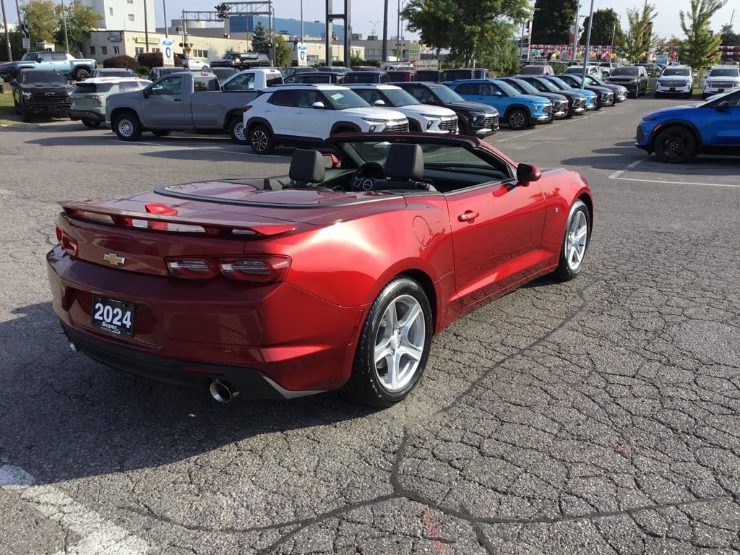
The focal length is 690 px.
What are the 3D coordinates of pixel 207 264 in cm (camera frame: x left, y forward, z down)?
(72, 304, -6)

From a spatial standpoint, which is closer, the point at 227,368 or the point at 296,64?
the point at 227,368

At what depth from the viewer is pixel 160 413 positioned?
368cm

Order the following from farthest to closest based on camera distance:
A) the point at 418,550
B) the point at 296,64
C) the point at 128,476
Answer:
the point at 296,64, the point at 128,476, the point at 418,550

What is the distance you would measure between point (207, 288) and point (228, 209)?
0.68 metres

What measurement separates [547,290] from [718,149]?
10.2 m

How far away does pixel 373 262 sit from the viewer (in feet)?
11.1

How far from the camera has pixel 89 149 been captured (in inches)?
652

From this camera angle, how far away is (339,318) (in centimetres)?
324

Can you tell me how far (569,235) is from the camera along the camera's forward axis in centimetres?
584

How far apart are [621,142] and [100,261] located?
57.2 feet

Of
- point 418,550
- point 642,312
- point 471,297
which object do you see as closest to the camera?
point 418,550

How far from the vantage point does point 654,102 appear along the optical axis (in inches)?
1460

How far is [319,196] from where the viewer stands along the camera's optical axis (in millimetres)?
3912

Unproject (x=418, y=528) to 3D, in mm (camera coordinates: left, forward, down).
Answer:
(-192, 2744, 1004)

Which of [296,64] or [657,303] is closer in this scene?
[657,303]

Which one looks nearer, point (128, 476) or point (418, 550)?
point (418, 550)

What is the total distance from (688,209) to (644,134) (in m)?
5.49

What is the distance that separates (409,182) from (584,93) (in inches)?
1035

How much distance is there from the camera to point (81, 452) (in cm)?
328

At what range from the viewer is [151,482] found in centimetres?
305

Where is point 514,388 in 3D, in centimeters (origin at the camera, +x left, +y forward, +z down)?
(-84, 399, 65)

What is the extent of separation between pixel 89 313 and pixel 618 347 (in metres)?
3.31
